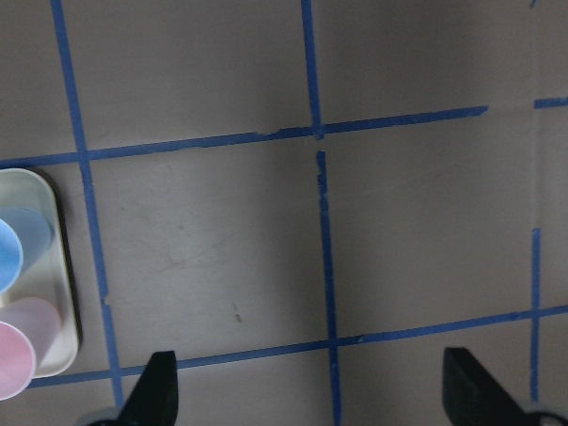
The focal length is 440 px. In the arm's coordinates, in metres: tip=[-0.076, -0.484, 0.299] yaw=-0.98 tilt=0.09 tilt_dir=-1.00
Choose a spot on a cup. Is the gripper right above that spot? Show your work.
Cup: pixel (12, 339)
Where the gripper would land: (261, 223)
Gap right in the picture ≈ -0.242 m
Gap up in the picture ≈ -0.095 m
Picture right, in the arm's axes = (cos(yaw), sin(yaw)) = (cos(-0.98), sin(-0.98)) = (0.557, -0.830)
Picture up, in the arm's axes = (-sin(yaw), cos(yaw)) = (0.830, 0.557)
Move = gap right × picture right + gap up × picture up = -0.242 × (0.557, -0.830) + (-0.095) × (0.830, 0.557) = (-0.214, 0.148) m
New position = tip + move = (-0.076, -0.484) + (-0.214, 0.148) = (-0.290, -0.336) m
Distance to move = √((-0.214)² + 0.148²) = 0.260 m
Lined up (within 0.02 m)? 0.260 ≥ 0.02, so no
